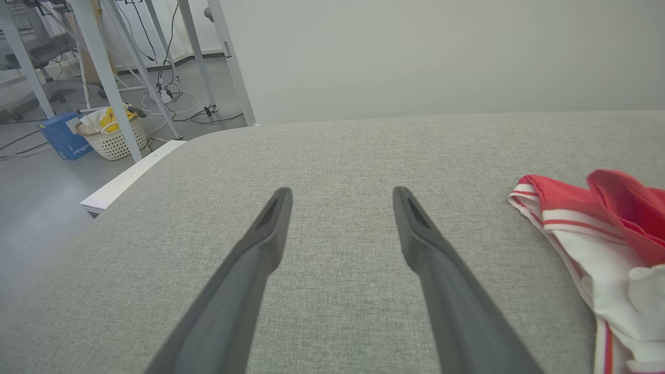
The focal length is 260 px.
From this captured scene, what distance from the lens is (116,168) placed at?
1.203 meters

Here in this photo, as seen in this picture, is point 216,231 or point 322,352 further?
point 216,231

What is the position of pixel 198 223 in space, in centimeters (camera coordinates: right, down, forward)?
(-13.7, 4.6, 25.5)

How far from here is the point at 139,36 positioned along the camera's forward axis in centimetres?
213.1

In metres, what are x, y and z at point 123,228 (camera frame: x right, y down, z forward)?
(-0.228, 0.056, 0.267)

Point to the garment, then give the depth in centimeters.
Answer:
(597, 233), 16.5 centimeters

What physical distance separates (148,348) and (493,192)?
0.306 m

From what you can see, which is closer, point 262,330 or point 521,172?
point 262,330

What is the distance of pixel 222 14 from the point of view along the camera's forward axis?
559mm

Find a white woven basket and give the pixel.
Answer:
[117,137]

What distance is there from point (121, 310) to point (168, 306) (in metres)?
0.041

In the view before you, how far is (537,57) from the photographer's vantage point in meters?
0.518

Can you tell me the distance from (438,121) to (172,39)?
2988mm

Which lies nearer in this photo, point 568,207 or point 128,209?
point 568,207

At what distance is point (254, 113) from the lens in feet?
2.334

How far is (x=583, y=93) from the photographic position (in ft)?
1.786

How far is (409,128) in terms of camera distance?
1.203 ft

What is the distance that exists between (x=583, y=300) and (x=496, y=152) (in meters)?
0.171

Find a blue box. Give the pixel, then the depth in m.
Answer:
(64,135), 1.237 m

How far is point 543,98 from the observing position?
56.7 cm
